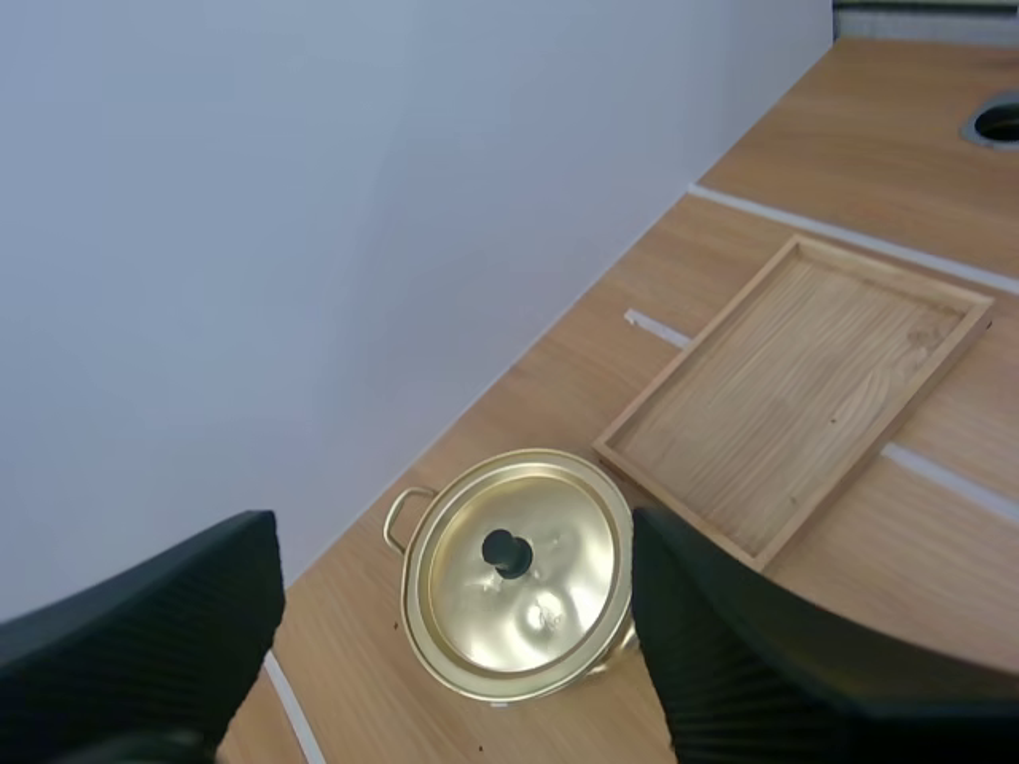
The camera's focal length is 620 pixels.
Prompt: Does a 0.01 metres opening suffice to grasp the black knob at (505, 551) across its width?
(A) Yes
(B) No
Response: B

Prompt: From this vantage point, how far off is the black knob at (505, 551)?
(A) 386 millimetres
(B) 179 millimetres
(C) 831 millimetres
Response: A

